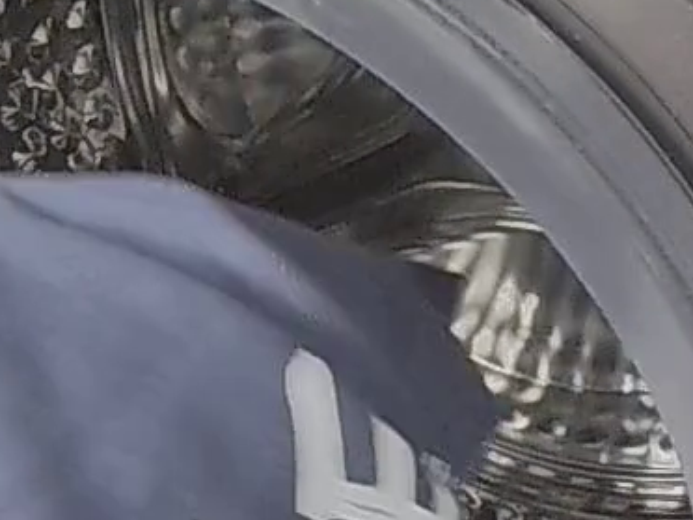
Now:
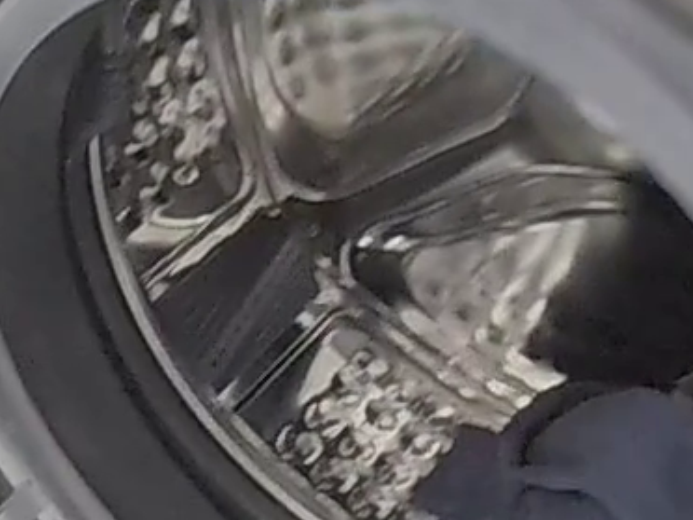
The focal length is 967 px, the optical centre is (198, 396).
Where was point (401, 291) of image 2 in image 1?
hidden
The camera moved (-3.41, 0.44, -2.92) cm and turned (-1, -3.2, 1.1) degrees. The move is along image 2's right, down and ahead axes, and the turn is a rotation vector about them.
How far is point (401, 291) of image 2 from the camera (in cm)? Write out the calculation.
Same point in image 1: hidden, so can't triangulate
Depth ≈ 65.0 cm
